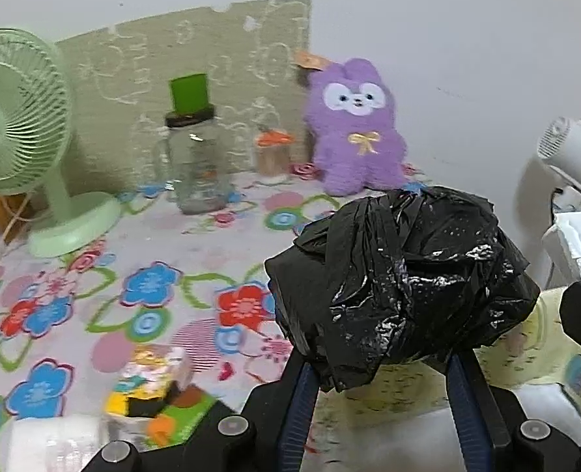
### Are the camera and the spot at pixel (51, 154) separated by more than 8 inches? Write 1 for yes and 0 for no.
1

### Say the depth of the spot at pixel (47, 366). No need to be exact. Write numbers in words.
thirteen inches

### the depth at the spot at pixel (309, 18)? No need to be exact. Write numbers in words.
twenty-two inches

